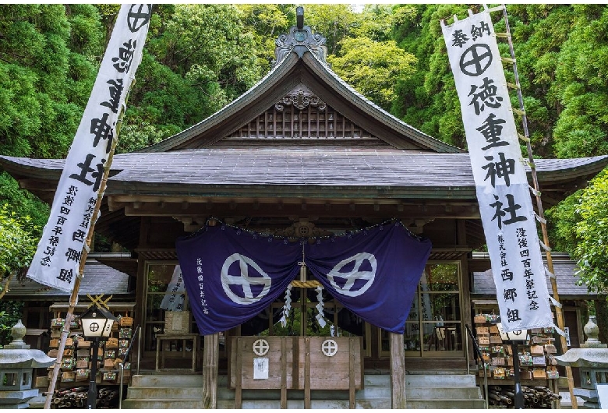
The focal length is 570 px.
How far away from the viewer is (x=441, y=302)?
11.0 metres

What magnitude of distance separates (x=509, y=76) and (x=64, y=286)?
1927 cm

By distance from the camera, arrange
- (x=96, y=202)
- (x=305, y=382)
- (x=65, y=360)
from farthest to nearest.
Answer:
(x=65, y=360) → (x=305, y=382) → (x=96, y=202)

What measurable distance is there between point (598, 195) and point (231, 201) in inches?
319

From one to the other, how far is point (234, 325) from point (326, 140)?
17.3ft

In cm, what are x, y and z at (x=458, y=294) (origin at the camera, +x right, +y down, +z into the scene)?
(298, 170, 1097)

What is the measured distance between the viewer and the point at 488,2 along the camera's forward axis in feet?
79.9

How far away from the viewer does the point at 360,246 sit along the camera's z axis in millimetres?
9523

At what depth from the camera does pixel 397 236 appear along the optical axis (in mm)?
9602

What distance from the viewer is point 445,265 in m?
11.2

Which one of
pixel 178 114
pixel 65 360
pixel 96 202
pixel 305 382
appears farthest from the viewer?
pixel 178 114

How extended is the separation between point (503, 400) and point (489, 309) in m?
1.77

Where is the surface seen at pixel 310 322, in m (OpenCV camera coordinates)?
(0.14, 2.50, 12.29)

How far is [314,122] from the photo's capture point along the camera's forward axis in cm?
1309

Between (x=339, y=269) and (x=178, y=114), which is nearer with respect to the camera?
(x=339, y=269)

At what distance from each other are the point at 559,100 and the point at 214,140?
1306 cm

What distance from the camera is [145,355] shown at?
1123cm

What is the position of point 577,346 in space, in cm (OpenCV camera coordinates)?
(758, 388, 1581)

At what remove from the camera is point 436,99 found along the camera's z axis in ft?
83.0

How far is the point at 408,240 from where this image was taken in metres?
9.63

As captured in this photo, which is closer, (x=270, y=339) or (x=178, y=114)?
(x=270, y=339)

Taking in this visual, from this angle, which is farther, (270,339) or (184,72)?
(184,72)

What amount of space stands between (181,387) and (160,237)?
303cm
